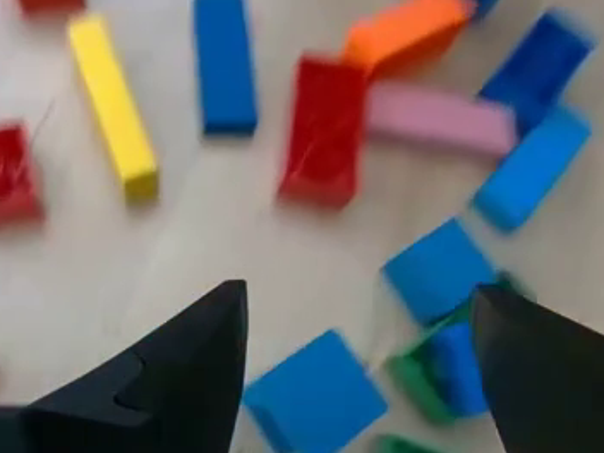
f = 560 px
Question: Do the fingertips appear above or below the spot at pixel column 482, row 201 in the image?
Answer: below

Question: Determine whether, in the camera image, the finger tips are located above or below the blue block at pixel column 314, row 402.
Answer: above

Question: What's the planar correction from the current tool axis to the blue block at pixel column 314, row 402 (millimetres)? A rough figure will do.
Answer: left by 4 mm / down by 54 mm

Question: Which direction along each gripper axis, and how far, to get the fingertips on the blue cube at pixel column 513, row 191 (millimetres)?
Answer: right by 92 mm / down by 25 mm / forward by 152 mm

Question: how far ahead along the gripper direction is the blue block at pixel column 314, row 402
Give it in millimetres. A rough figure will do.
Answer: 38 mm

